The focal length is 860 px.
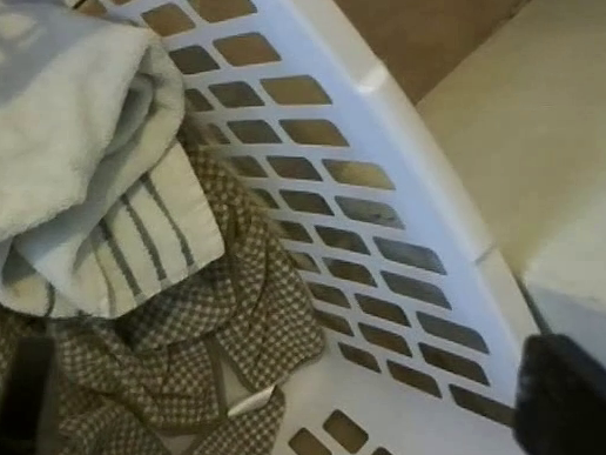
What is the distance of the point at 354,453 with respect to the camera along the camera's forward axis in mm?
733

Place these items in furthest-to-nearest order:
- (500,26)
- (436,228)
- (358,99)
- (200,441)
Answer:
(500,26) > (200,441) > (436,228) > (358,99)

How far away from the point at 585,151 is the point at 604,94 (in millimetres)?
58

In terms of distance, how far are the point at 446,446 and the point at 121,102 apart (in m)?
0.354

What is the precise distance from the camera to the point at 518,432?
17.3 cm

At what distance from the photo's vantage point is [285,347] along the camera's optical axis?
72.1 centimetres

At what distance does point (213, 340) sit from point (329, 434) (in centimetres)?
14.3

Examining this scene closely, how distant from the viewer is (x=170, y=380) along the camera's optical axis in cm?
66.0

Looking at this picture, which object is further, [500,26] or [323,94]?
[500,26]

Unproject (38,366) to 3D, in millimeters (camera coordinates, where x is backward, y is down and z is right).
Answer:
(-138, 23, -44)

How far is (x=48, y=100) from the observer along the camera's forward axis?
53.8 centimetres

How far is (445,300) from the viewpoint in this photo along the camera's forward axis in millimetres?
562

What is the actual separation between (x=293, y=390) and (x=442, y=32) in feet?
1.083

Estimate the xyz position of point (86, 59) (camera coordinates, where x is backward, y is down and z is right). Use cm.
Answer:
(-54.4, -10.9, -13.9)

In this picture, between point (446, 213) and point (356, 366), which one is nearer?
point (446, 213)

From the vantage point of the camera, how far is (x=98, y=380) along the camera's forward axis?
616 millimetres

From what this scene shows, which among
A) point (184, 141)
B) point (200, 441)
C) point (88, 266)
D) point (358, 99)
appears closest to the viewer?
point (358, 99)

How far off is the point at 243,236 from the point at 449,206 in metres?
0.203

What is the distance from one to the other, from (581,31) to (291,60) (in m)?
0.319

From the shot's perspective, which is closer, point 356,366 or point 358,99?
point 358,99

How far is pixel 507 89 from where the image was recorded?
2.299ft

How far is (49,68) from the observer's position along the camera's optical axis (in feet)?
1.781

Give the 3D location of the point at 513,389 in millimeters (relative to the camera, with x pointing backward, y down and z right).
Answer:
(-585, 104, 131)
